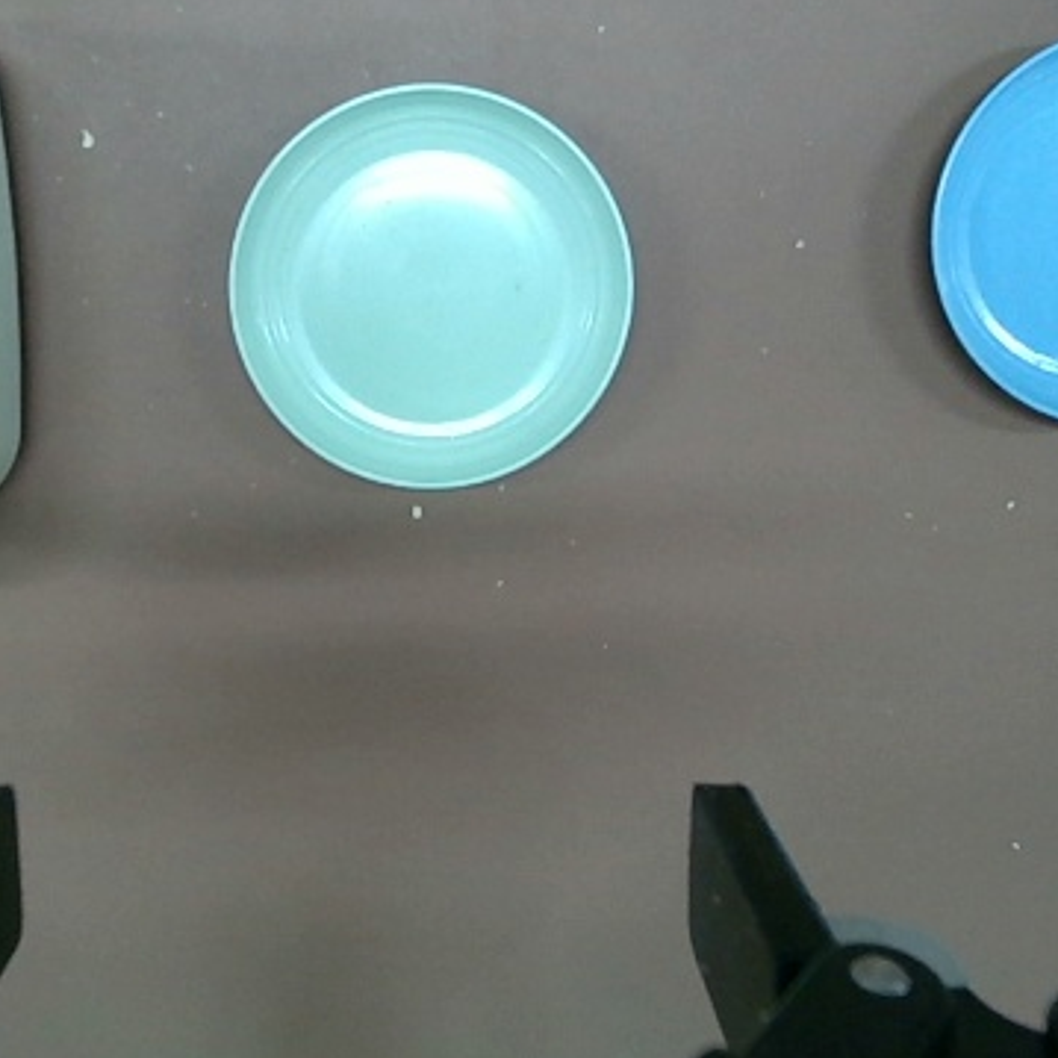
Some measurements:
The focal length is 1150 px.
Tell me how wide the mint-green plate at [431, 254] is. 0.197 metres.
From the camera, how far is the mint-green plate at [431, 254]? 0.576 metres.
